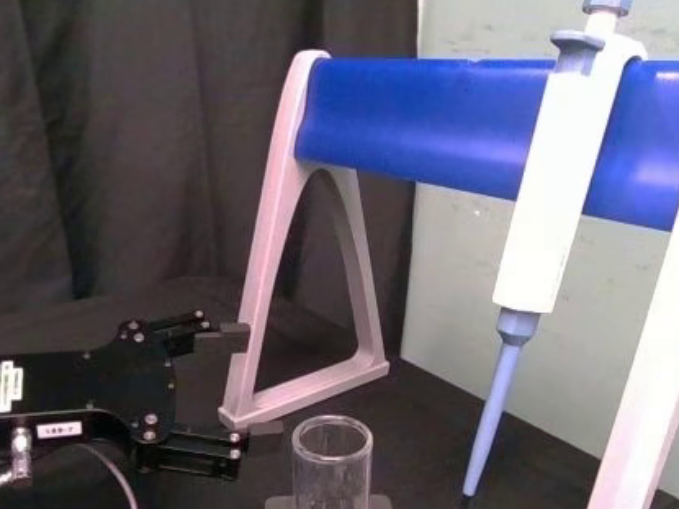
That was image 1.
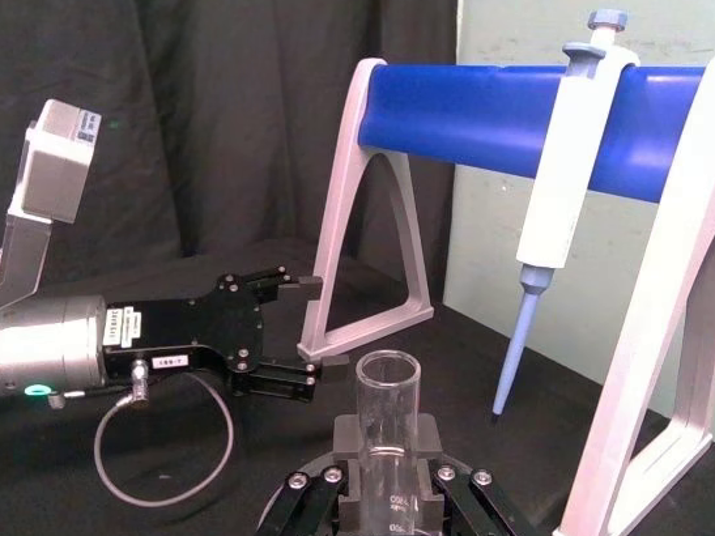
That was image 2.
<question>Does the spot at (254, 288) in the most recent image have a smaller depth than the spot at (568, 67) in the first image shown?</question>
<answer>No</answer>
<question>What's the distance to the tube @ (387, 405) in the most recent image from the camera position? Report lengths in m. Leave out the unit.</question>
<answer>0.136</answer>
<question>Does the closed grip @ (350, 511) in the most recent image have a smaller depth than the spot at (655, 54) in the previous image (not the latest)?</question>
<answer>Yes</answer>
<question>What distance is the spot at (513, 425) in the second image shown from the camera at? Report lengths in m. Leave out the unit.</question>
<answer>0.427</answer>
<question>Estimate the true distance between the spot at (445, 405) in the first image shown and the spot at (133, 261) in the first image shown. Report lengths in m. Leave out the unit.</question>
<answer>0.434</answer>
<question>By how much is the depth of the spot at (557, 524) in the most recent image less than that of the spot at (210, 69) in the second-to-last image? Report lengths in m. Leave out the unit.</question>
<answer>0.412</answer>
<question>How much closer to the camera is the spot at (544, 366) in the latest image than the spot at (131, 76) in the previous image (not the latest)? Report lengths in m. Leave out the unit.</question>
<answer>0.212</answer>
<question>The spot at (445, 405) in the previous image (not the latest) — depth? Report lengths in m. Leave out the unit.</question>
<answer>0.543</answer>
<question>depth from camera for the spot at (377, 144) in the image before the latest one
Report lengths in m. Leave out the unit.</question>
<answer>0.402</answer>
